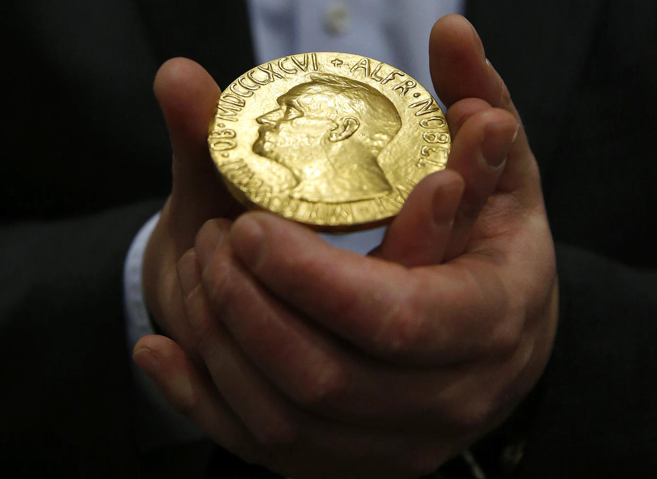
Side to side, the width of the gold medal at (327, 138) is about 6.6 cm.
